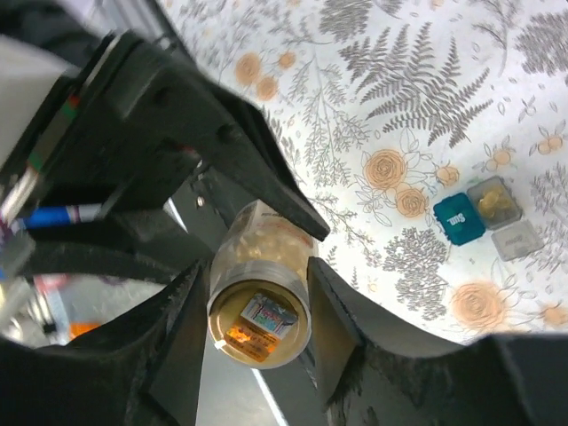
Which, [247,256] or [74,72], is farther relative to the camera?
[247,256]

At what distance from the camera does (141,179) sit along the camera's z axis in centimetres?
18.0

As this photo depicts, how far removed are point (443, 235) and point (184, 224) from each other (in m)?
0.319

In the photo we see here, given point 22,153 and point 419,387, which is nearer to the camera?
point 419,387

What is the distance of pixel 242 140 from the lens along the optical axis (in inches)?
5.97

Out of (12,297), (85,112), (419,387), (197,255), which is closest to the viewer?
(419,387)

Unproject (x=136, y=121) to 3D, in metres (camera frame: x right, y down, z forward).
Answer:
(-0.047, -0.029, 0.119)

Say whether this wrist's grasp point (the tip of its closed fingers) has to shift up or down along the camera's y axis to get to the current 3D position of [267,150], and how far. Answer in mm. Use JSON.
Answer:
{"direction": "up", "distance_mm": 51}

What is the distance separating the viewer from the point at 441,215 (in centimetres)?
33.2

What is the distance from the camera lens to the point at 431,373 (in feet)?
0.144

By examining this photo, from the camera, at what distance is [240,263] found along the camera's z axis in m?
0.147

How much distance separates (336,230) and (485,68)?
0.645 feet

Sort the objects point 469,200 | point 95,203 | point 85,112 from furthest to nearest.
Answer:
point 469,200
point 95,203
point 85,112

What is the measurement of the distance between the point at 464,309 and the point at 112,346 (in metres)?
0.342

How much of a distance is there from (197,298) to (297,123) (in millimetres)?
358

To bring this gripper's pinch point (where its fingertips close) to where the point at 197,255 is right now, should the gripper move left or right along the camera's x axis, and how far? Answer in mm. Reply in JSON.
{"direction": "left", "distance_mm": 37}

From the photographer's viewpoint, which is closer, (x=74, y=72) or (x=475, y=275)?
(x=74, y=72)

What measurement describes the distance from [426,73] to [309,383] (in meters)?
0.335

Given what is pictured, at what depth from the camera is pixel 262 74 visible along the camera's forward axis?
46.1cm

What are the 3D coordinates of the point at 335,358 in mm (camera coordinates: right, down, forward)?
(11, 31, 82)

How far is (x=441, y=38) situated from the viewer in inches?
14.14

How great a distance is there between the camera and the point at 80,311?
25.35 inches

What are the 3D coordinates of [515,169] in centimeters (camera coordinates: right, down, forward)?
(19.0, -3.6, 32.7)

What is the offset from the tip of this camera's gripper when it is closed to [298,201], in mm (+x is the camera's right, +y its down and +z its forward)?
(17, -25, 37)

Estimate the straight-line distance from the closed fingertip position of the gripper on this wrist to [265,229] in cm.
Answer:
2.4

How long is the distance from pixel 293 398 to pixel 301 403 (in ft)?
0.035

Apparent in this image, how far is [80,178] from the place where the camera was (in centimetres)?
14.2
